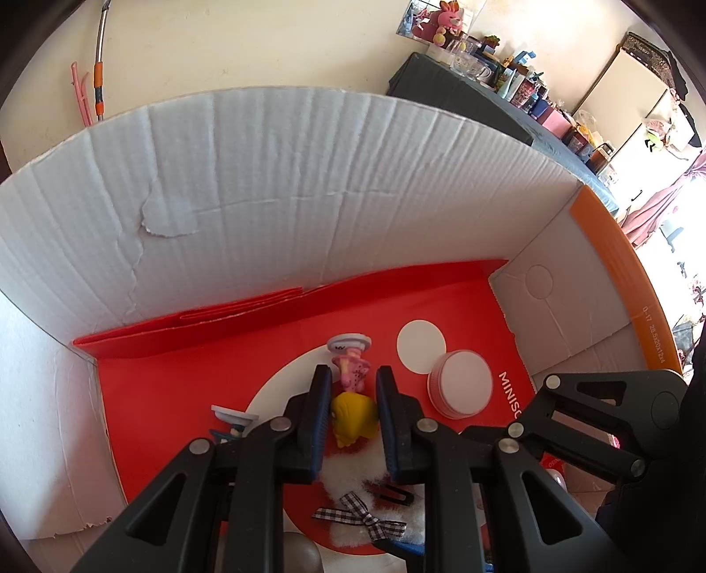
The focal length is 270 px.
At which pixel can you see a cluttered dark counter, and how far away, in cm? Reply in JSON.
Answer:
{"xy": [459, 94], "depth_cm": 58.4}

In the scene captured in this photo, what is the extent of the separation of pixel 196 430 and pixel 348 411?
7.0 cm

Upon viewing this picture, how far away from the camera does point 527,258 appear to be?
0.509 feet

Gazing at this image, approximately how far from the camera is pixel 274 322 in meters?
0.12

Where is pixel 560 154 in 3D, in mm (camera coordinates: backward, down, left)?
(-524, -445, -605)

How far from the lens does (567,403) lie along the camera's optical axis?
0.258 ft

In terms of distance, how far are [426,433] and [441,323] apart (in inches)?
3.68

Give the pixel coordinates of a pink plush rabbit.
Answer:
[446, 19]

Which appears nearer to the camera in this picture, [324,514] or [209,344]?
[324,514]

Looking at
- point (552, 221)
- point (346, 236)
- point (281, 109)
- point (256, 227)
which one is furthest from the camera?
point (552, 221)

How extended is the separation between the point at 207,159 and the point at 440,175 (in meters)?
0.08

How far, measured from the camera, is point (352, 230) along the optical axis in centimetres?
9.7

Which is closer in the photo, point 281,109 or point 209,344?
point 281,109

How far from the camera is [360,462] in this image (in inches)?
4.13

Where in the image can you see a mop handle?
(99,61)

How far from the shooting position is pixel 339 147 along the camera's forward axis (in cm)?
6.5

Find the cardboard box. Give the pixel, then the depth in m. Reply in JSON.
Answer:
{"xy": [264, 185], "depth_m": 0.067}

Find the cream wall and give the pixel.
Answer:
(247, 44)

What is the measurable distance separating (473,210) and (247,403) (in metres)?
0.13

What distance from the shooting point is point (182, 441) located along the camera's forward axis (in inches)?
3.62

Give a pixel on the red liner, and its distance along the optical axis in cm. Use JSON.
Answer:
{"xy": [463, 308], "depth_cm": 16.5}

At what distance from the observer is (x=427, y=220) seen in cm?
10.6

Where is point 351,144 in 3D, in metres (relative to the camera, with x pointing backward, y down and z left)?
(-0.066, -0.045, 0.001)
